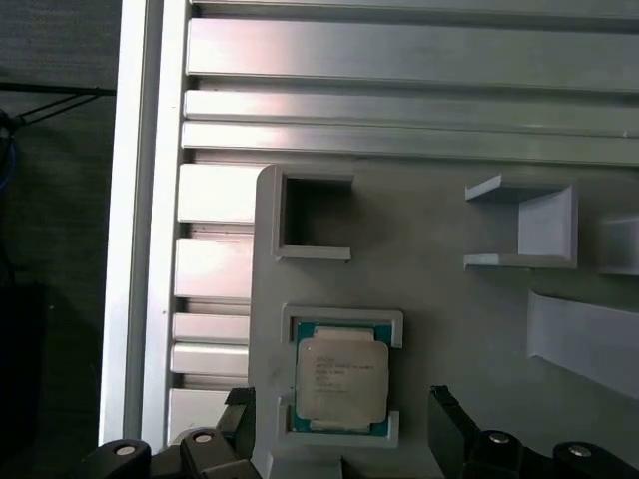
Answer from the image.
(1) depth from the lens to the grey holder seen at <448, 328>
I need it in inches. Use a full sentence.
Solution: The depth of the grey holder seen at <448, 328> is 7.9 inches.
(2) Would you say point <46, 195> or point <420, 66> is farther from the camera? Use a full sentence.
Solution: When point <46, 195> and point <420, 66> are compared by camera distance, the farther is point <46, 195>.
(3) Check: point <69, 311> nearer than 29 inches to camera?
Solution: No.
